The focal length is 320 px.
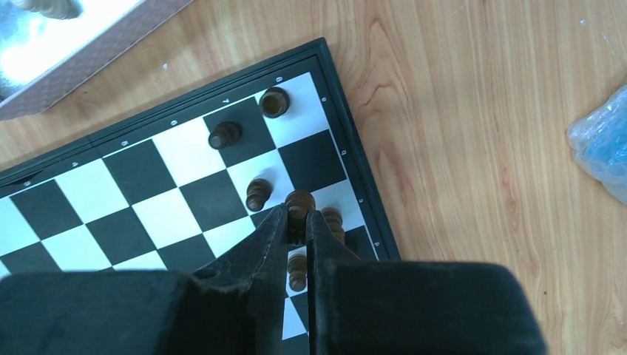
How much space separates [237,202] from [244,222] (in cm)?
1.6

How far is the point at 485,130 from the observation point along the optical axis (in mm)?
221

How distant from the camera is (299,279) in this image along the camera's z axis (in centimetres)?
20.4

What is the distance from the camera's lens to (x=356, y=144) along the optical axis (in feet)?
0.661

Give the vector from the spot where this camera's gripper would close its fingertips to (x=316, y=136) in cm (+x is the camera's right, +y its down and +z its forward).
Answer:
(1.0, -4.3, 5.0)

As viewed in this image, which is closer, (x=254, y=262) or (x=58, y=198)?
(x=254, y=262)

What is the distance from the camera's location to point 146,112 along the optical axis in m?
0.193

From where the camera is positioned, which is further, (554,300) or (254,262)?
(554,300)

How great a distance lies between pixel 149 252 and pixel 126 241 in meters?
0.018

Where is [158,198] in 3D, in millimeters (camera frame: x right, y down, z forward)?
(-101, 15, 211)

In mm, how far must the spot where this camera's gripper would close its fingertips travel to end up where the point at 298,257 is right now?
82

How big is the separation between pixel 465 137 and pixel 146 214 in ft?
0.742

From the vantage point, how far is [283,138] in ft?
0.655

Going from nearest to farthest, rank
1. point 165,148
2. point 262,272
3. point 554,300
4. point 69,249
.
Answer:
point 262,272
point 165,148
point 69,249
point 554,300

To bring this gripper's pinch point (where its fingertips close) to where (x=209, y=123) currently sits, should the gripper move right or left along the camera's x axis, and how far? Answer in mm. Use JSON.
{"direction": "left", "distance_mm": 56}

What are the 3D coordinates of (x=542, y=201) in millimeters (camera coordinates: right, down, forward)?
(176, 20, 238)

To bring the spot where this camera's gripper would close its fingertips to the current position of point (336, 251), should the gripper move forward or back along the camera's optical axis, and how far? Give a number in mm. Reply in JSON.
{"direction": "back", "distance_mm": 59}

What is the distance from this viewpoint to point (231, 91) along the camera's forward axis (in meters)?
0.191

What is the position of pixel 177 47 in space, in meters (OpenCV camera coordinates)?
(-0.085, -0.082, 0.202)

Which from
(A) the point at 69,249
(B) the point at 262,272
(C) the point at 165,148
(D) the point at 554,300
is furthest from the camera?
(D) the point at 554,300

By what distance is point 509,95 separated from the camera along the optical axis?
0.214 m

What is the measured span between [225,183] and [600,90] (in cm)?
26.0

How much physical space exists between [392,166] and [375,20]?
0.098m

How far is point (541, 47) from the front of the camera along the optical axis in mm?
205

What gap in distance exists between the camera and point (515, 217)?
24.2 centimetres

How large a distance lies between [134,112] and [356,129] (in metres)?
0.149

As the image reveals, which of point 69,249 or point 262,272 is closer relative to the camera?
point 262,272
